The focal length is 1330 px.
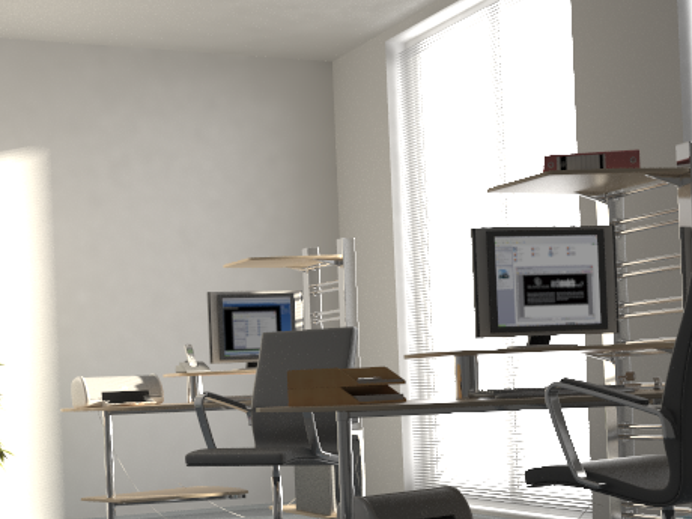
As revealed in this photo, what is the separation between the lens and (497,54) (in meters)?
7.45

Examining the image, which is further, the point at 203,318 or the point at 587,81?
the point at 203,318

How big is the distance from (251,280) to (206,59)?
4.80 feet

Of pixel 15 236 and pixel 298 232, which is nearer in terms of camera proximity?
pixel 15 236

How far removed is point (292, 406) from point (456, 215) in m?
3.77

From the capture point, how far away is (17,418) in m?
8.08

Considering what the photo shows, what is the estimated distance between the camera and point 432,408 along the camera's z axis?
3800mm

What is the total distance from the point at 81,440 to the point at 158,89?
2289mm

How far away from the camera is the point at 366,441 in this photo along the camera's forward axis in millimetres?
8745

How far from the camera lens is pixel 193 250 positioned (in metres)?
8.67

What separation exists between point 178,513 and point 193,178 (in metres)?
2.16

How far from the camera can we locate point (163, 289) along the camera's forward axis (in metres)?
8.56

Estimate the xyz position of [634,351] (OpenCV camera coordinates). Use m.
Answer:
(1.05, 0.33, 4.83)

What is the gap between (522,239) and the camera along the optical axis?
4.56 m

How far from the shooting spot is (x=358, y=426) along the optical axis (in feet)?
22.9

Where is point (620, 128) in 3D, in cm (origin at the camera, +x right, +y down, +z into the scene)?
(128, -61, 629)

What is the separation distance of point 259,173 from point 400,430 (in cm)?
198

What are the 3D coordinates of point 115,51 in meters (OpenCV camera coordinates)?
(-1.46, -1.30, 8.59)

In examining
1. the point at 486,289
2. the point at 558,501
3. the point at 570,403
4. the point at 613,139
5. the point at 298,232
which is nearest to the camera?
the point at 570,403

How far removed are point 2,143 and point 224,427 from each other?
7.39 ft

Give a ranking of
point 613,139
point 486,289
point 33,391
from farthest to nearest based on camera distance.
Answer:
1. point 33,391
2. point 613,139
3. point 486,289

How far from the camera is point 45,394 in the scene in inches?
322

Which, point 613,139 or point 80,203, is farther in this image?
point 80,203
